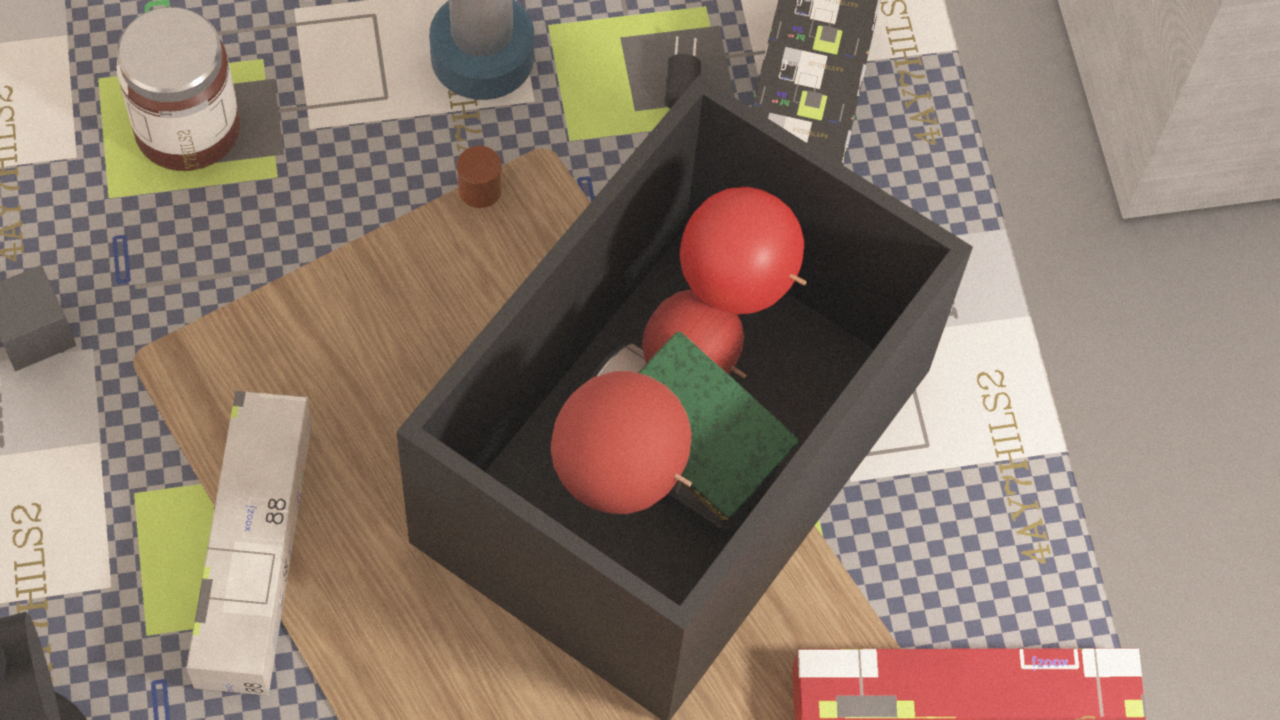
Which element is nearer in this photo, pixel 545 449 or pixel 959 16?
pixel 545 449

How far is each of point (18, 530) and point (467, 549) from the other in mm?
293

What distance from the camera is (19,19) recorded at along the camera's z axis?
5.460 feet

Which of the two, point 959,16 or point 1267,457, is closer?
point 1267,457

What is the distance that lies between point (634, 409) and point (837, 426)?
0.12m

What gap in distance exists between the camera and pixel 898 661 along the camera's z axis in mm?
1443

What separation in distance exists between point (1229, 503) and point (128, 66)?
1320 millimetres

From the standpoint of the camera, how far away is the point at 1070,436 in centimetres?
243.7

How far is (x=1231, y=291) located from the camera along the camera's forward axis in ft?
8.27

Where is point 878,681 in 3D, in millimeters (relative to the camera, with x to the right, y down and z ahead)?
(144, 194, 1437)

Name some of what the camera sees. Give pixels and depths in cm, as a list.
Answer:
- cube (32,319): 151.5 cm

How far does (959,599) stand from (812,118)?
1.089 feet

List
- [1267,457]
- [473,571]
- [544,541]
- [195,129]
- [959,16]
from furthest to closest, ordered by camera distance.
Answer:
[959,16], [1267,457], [195,129], [473,571], [544,541]

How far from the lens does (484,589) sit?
4.850 feet

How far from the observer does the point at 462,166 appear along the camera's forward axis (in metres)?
1.59

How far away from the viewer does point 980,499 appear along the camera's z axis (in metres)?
1.54

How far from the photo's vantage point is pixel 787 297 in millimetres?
1588

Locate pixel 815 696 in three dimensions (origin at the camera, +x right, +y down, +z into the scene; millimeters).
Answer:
(105, 202, 1431)
